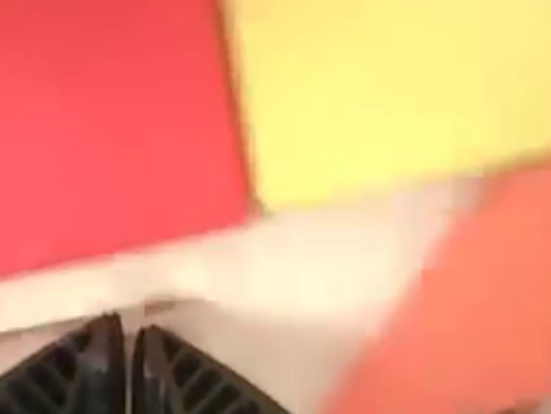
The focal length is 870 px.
Question: Measure the red triangle near 62,114 to the surface at 490,405, straight line.
(A) 18 mm (B) 75 mm (C) 36 mm
Answer: (B)

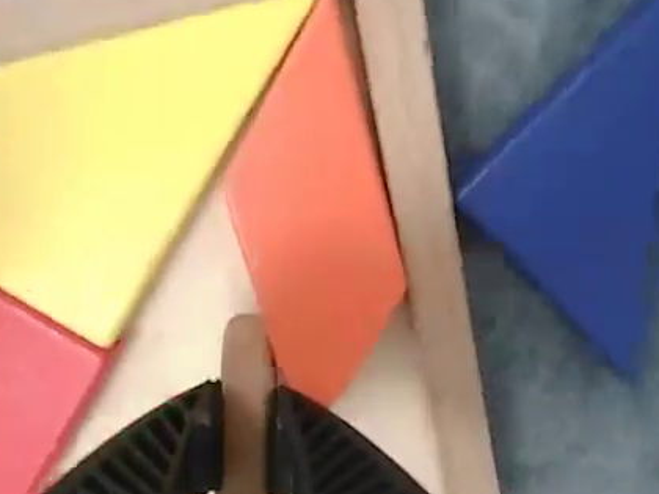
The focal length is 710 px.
Question: Measure the orange parallelogram near 317,228 to the dark blue triangle near 590,215, straight line.
(A) 17 mm (B) 27 mm (C) 10 mm (D) 45 mm
Answer: (D)

